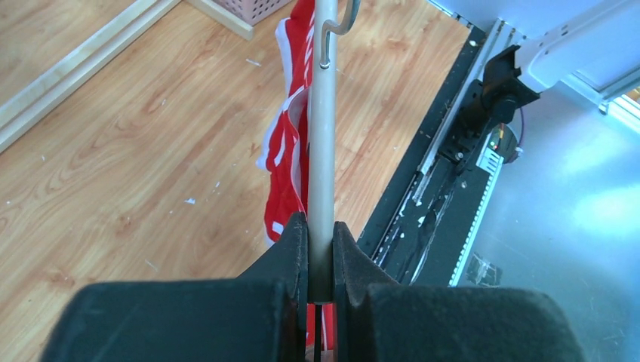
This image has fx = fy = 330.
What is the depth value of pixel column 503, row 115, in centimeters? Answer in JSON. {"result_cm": 50.3}
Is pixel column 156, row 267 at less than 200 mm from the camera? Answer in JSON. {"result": false}
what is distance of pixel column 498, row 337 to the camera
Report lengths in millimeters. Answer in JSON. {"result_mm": 31}
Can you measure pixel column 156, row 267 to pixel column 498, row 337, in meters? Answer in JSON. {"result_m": 0.446}
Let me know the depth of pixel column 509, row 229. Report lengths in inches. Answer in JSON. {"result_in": 21.5}
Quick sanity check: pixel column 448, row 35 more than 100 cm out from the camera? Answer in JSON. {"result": false}
